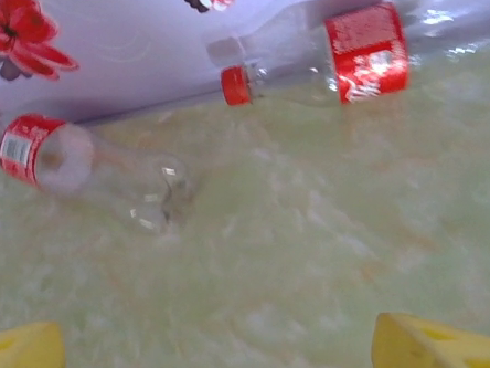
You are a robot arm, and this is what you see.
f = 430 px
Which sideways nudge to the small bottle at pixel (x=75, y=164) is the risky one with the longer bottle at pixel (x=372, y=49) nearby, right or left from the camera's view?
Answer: right
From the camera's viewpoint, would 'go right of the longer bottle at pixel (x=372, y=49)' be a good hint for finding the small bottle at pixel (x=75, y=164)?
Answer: no
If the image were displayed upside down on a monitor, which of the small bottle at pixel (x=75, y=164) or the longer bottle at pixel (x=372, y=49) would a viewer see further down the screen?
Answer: the longer bottle
